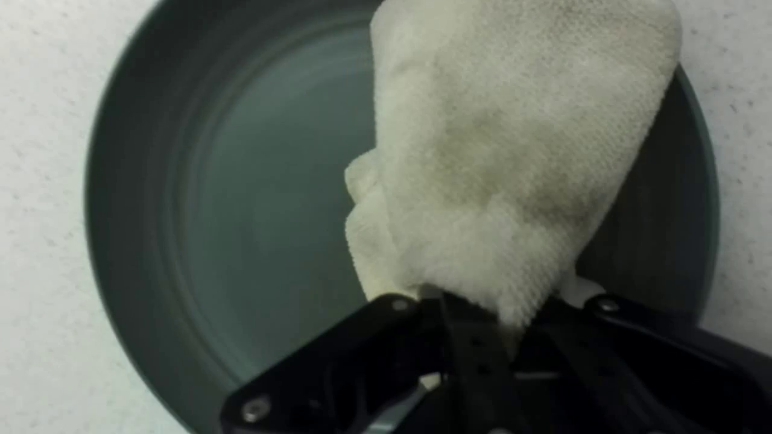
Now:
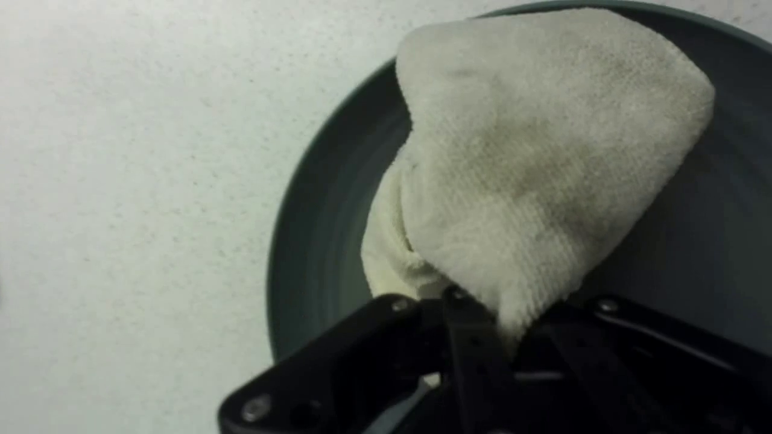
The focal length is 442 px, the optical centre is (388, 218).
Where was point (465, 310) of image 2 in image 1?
on the gripper
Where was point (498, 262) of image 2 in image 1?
moved
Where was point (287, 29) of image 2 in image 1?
out of view
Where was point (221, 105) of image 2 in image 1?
[4, 67]
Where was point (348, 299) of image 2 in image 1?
[205, 269]
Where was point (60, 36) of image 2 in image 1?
out of view
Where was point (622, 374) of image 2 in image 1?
on the gripper
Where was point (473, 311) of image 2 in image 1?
on the gripper
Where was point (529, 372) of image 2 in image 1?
on the gripper
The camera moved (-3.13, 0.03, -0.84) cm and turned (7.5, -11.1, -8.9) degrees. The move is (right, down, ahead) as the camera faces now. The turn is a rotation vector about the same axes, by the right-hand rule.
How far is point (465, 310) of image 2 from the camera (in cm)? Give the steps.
Match in image 1: it moves with the camera, so can't triangulate
Depth ≈ 11.9 cm
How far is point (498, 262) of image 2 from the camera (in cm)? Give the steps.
Match in image 1: it moved, so can't triangulate
Depth ≈ 11.7 cm
